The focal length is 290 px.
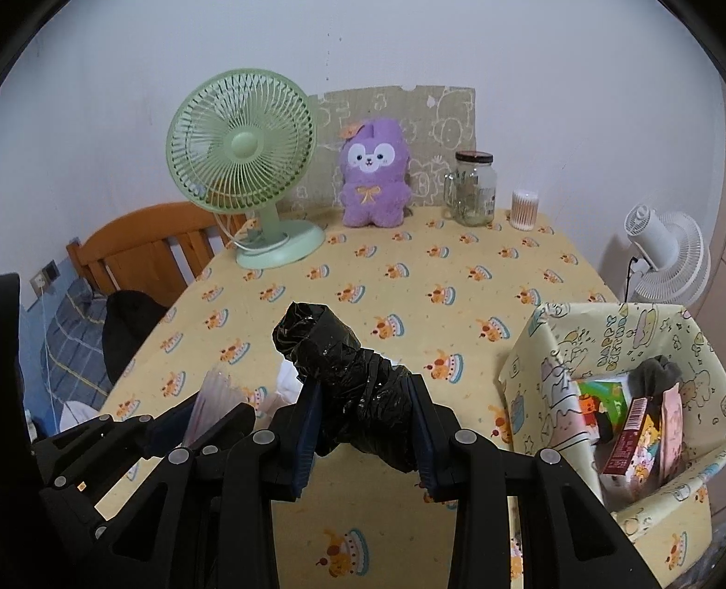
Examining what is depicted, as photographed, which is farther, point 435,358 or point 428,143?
point 428,143

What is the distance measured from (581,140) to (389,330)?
25.57 inches

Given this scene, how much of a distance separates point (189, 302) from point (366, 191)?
1.199 ft

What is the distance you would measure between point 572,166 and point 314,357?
0.727m

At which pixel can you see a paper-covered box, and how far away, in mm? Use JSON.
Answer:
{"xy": [542, 362], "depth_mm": 143}

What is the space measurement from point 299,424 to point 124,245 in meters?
1.018

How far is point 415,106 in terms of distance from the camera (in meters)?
0.491

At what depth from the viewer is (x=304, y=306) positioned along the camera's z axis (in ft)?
0.386

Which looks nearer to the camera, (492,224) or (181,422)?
(181,422)

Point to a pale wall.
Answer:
(412, 47)

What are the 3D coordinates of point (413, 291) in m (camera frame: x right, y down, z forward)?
(0.065, -0.004, 0.362)

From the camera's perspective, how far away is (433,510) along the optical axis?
0.153m

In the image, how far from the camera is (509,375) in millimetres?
201

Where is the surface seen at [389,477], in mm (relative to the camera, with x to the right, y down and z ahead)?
(20, 135, 179)

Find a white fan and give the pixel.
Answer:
(667, 260)

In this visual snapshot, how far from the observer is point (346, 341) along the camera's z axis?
114 millimetres

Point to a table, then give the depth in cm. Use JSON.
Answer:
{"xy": [412, 289], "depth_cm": 36.7}

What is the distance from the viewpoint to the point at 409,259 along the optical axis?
0.429m

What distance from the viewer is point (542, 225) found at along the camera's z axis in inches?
19.95

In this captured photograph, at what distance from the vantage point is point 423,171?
0.574m

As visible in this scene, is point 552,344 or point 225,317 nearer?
point 552,344
